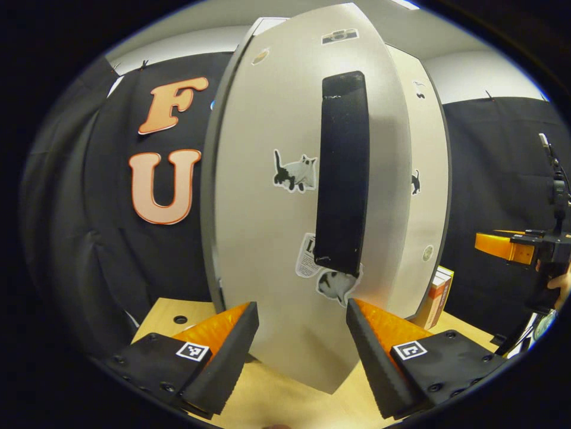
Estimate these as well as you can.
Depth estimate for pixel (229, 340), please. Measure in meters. 0.084
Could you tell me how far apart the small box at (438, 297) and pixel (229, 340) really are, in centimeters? 52.1
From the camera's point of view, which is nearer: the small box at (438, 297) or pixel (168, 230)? small box at (438, 297)
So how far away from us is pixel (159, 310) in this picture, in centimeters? 54.3
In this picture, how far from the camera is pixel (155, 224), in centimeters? 59.3
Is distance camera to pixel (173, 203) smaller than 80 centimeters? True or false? true
